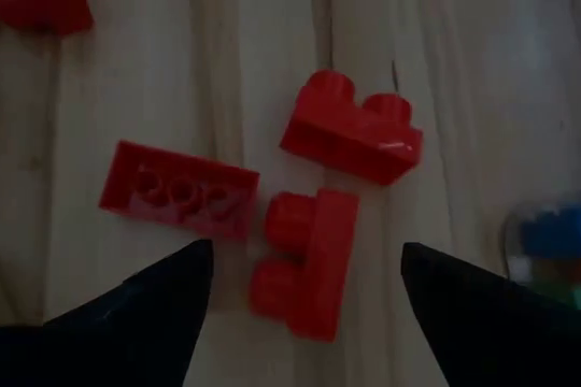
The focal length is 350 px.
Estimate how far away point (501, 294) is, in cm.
7.0
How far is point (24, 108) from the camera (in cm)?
17.4
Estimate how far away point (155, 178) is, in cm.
15.9
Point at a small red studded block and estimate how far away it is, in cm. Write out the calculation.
Location: (298, 285)
Edge pixels: (289, 328), (313, 197)
Apparent span = √((313 − 289)² + (328 − 197)²) = 133 px
True span ≈ 5.8 cm
Depth = focal length × true span ÷ apparent span = 350 × 5.8 ÷ 133 = 15.3 cm
